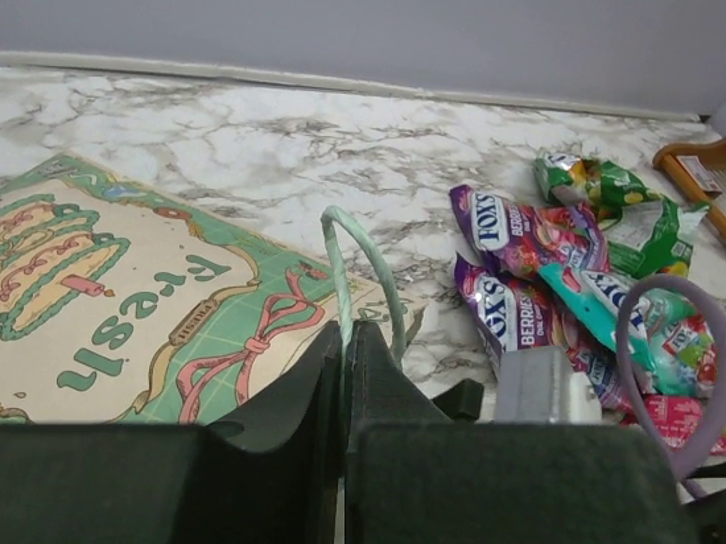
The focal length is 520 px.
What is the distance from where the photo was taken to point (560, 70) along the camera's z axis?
753mm

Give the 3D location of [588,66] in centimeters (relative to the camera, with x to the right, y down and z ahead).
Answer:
(33.6, -30.7, 75.8)

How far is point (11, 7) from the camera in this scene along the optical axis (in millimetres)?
551

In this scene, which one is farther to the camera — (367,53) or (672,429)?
(367,53)

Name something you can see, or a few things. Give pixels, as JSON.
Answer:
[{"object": "green handle", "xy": [339, 272]}]

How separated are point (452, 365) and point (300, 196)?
0.738ft

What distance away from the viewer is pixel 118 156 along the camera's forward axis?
1.651 ft

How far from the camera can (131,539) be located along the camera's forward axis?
29 millimetres

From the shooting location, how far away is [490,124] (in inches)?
27.33

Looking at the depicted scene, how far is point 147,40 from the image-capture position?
0.61m

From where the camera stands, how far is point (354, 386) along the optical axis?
9.5cm

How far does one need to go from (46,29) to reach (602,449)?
713 millimetres

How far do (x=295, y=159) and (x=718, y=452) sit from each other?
0.46 meters

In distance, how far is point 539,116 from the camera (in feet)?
2.42

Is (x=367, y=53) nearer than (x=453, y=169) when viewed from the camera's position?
No

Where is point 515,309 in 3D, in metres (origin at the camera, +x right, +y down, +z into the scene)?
(0.134, 0.033, 0.452)

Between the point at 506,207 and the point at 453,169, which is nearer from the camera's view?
the point at 506,207

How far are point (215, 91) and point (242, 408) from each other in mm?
592
